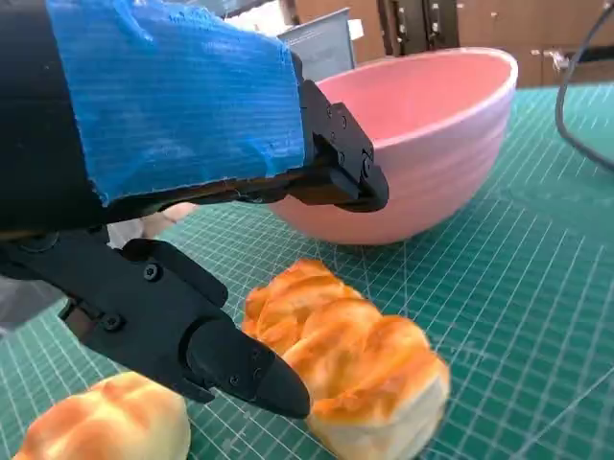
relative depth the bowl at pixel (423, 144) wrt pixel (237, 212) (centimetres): -21.4
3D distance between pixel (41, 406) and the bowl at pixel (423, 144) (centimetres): 28.5
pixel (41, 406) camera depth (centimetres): 24.2
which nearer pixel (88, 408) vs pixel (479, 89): pixel (88, 408)
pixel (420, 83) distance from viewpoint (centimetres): 32.3
